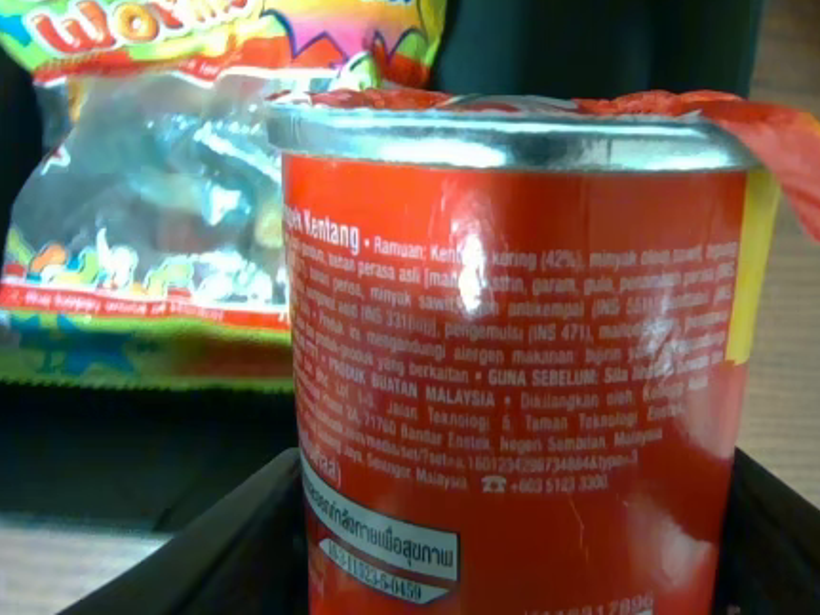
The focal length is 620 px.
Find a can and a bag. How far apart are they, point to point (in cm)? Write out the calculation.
Can: at (507, 311), depth ≈ 5.8 cm
Bag: at (145, 216), depth ≈ 16.4 cm
Offset in the image plane ≈ 9.7 cm
Depth offset = 16.4 - 5.8 = 10.6 cm
Distance = sqrt(offset in the image plane^2 + depth offset^2) = sqrt(9.7^2 + 10.6^2) = 14.4 cm
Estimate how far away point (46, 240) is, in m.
0.16
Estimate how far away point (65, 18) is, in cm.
15.5
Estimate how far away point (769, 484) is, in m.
0.08
